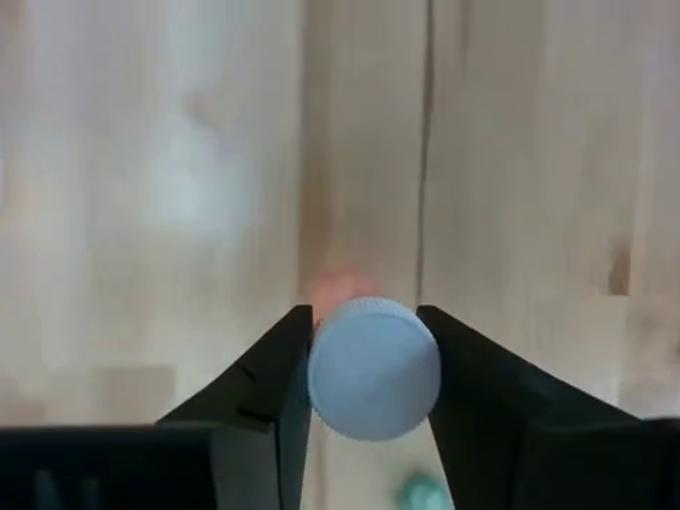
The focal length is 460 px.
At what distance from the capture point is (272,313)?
6.64 inches

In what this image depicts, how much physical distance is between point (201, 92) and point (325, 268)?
2.92 inches

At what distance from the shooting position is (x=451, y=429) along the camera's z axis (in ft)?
0.283

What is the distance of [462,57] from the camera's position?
16.7 centimetres

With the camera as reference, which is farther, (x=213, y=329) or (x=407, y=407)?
(x=213, y=329)

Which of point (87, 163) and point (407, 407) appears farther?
point (87, 163)

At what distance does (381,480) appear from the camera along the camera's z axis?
18.2 cm

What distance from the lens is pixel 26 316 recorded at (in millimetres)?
157

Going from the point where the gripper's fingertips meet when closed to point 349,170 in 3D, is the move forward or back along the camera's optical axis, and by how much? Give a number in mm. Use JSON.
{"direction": "forward", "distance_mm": 57}

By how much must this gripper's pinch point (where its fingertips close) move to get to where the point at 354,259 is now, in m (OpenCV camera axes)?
(-0.003, -0.017, 0.061)

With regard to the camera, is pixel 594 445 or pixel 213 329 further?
pixel 213 329

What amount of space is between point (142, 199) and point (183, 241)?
2.0 cm

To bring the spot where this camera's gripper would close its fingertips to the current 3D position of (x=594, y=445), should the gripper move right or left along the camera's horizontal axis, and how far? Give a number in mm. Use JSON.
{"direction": "right", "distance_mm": 18}

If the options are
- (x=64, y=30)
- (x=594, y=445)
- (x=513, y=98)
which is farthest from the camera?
(x=513, y=98)

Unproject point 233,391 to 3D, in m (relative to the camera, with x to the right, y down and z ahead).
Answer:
(-0.015, 0.020, 0.066)

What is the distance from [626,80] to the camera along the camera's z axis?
17.6cm

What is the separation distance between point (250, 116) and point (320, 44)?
0.115 feet

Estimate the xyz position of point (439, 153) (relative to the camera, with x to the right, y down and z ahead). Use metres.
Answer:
(0.036, -0.037, 0.170)

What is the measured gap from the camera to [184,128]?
0.517 feet

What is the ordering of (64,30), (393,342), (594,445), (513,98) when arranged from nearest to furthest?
(594,445)
(393,342)
(64,30)
(513,98)

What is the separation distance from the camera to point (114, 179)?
6.15 inches

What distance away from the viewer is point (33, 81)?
0.491ft

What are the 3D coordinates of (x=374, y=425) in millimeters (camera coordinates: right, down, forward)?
(6, 32, 88)

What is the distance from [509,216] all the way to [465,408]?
0.370 feet

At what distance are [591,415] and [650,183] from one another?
0.515 feet

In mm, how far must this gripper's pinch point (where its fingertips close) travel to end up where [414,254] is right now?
69

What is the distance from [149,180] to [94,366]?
2.70 inches
